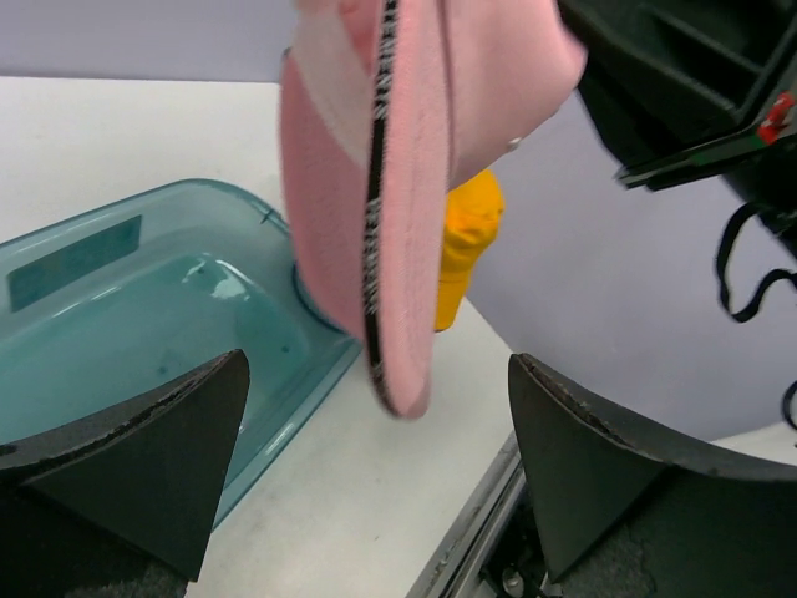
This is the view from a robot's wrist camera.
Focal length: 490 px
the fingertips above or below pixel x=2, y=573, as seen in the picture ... Above
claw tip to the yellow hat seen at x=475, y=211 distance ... 35.1 centimeters
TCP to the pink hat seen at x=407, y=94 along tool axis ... 2.7 centimeters
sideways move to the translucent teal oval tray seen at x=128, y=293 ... Left: 25.7 centimeters
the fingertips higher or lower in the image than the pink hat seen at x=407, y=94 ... Lower
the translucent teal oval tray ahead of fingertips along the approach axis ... 22.1 centimeters
